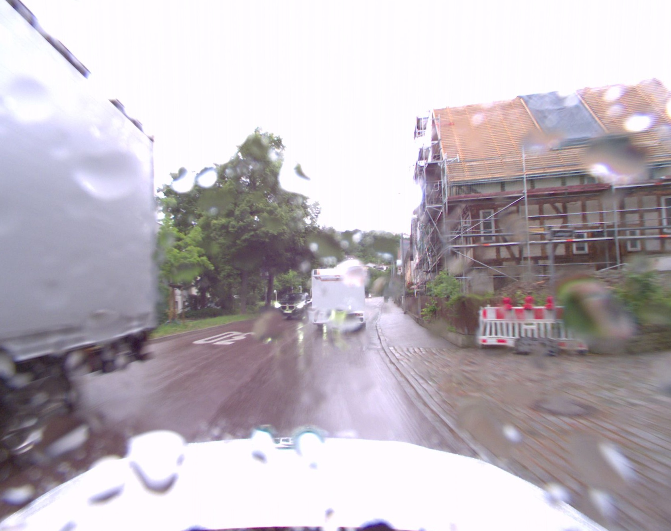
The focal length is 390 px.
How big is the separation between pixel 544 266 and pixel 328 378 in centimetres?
1056

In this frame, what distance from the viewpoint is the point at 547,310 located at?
9.61m

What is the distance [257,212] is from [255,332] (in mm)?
14282

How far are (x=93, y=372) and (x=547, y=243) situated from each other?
61.0ft

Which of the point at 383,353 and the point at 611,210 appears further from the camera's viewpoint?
the point at 611,210

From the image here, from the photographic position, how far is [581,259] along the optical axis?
18.2 m

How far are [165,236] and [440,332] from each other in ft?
30.7

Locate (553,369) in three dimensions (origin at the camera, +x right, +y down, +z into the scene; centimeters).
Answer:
(396, 192, 773)

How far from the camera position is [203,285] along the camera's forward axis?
1368 inches

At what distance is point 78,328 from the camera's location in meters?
3.71

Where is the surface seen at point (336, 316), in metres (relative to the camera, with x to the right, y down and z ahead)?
(-0.10, 2.06, 15.85)

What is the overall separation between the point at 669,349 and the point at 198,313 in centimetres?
2790

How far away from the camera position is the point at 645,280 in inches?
457

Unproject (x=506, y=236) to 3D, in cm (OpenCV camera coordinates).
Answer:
(737, -122, 1859)

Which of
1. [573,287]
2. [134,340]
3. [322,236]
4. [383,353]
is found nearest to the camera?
[134,340]

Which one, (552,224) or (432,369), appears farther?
(552,224)

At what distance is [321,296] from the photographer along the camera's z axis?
16.0 metres

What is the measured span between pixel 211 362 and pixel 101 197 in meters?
5.15

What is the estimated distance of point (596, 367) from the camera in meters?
7.69

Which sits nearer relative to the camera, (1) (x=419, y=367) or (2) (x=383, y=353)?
(1) (x=419, y=367)

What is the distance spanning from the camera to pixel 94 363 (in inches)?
156

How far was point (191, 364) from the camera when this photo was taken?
8170 mm

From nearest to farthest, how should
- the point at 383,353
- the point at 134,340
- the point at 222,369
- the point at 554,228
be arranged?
the point at 134,340 < the point at 222,369 < the point at 383,353 < the point at 554,228
